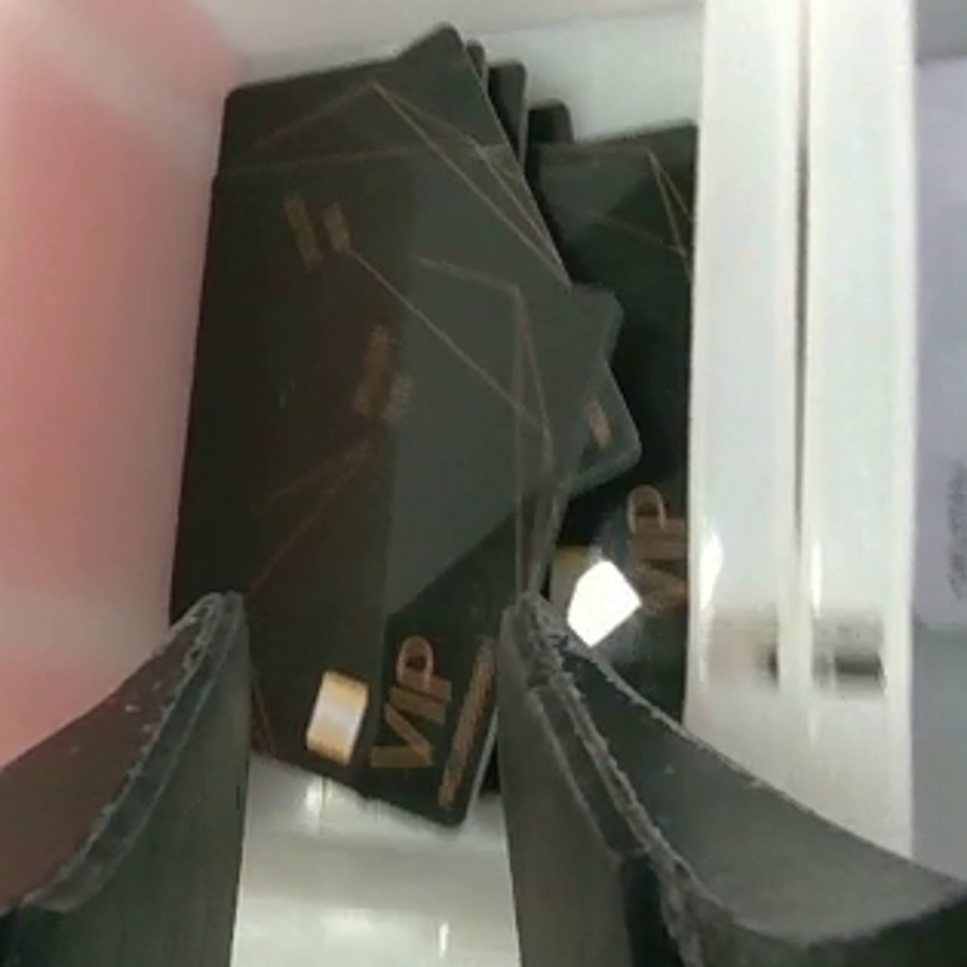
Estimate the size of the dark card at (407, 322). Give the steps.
Physical size ≈ 12.7 cm
Edges: (357, 787), (439, 33)
Size in pixels = √((439 - 357)² + (787 - 33)²) = 758 px
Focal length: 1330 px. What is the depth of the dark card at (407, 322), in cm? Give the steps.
Depth = focal length × physical size / size in pixels = 1330 × 12.7 / 758 = 22.3 cm
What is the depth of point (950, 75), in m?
0.199
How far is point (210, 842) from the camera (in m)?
0.111
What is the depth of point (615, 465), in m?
0.199
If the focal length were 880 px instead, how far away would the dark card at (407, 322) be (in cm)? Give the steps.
Depth = focal length × physical size / size in pixels = 880 × 12.7 / 758 = 14.7 cm
